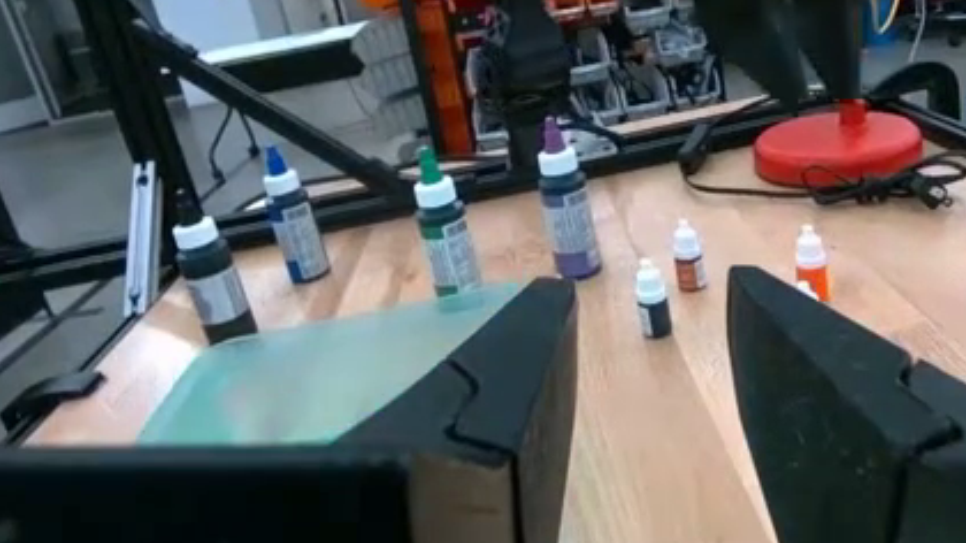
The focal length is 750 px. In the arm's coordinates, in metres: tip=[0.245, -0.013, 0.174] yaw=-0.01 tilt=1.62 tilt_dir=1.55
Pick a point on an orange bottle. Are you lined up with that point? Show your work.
Orange bottle: at (810, 245)
Where the gripper would land, going straight down: below the picture
Gap right in the picture ≈ 0.105 m
Gap up in the picture ≈ 0.321 m
Picture right, in the arm's axes = (cos(yaw), sin(yaw)) = (cos(-0.01), sin(-0.01)) = (1.000, -0.010)
Picture up, in the arm's axes = (-sin(yaw), cos(yaw)) = (0.010, 1.000)
Move = gap right × picture right + gap up × picture up = 0.105 × (1.000, -0.010) + 0.321 × (0.010, 1.000) = (0.108, 0.320) m
Goal = tip + move = (0.245, -0.013) + (0.108, 0.320) = (0.353, 0.307) m
Length of the move = √(0.108² + 0.320²) = 0.338 m
Lined up (within 0.02 m)? 0.338 ≥ 0.02, so no
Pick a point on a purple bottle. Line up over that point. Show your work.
Purple bottle: at (564, 185)
Where the gripper would land, going straight down: below the picture
Gap right in the picture ≈ -0.043 m
Gap up in the picture ≈ 0.407 m
Picture right, in the arm's axes = (cos(yaw), sin(yaw)) = (cos(-0.01), sin(-0.01)) = (1.000, -0.010)
Picture up, in the arm's axes = (-sin(yaw), cos(yaw)) = (0.010, 1.000)
Move = gap right × picture right + gap up × picture up = -0.043 × (1.000, -0.010) + 0.407 × (0.010, 1.000) = (-0.039, 0.407) m
Goal = tip + move = (0.245, -0.013) + (-0.039, 0.407) = (0.206, 0.394) m
Length of the move = √((-0.039)² + 0.407²) = 0.409 m
Already lined up (within 0.02 m)? 0.409 ≥ 0.02, so no
